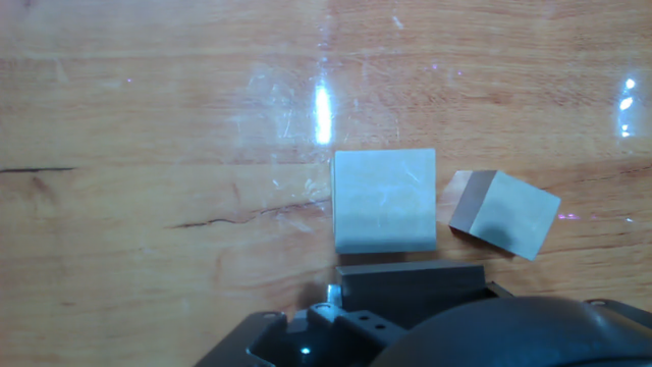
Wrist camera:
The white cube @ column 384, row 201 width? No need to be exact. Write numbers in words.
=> Six centimetres.
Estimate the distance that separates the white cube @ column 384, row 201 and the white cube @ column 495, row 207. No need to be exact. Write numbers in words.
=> Sixteen centimetres.
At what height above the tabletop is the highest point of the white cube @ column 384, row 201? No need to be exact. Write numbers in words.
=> Eighteen centimetres.
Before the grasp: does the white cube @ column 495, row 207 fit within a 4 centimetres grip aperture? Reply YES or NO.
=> NO.
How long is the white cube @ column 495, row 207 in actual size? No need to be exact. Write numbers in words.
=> Ten centimetres.
